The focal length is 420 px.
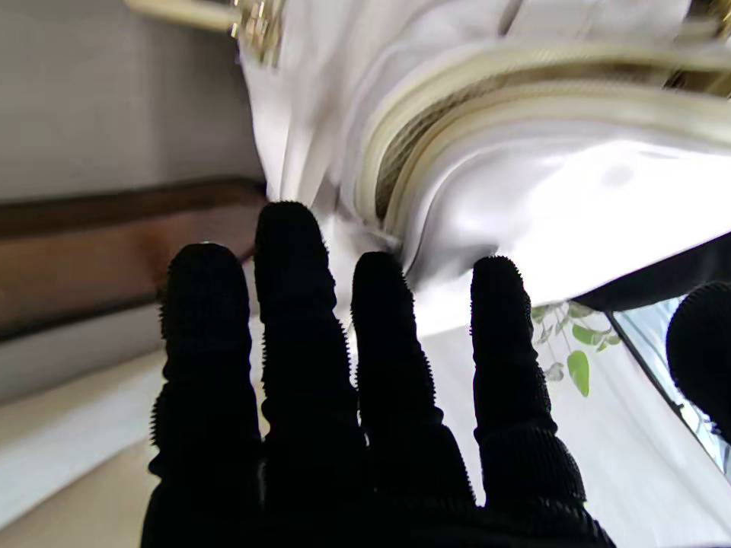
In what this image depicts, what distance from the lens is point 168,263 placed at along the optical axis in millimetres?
234

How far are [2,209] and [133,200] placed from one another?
4.2 cm

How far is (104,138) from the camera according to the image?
0.152m

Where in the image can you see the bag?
[584,175]

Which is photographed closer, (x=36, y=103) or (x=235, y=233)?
(x=36, y=103)

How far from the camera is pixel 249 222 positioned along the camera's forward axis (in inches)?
9.13

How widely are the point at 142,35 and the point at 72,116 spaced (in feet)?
0.124

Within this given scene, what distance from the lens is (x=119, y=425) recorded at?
0.414 meters

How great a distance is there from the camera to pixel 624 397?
908mm

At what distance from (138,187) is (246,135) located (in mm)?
51

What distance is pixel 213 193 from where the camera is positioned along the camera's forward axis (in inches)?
7.96

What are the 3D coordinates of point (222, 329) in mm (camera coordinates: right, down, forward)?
(-32, 13, 98)

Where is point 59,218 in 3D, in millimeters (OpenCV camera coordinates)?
(-119, -22, 169)

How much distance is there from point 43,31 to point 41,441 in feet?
1.299

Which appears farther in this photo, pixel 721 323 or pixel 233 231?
pixel 233 231

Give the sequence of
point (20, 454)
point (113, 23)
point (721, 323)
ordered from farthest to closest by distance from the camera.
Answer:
point (20, 454) → point (113, 23) → point (721, 323)

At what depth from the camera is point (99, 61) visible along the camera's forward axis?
0.125 meters

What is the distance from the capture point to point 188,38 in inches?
5.19
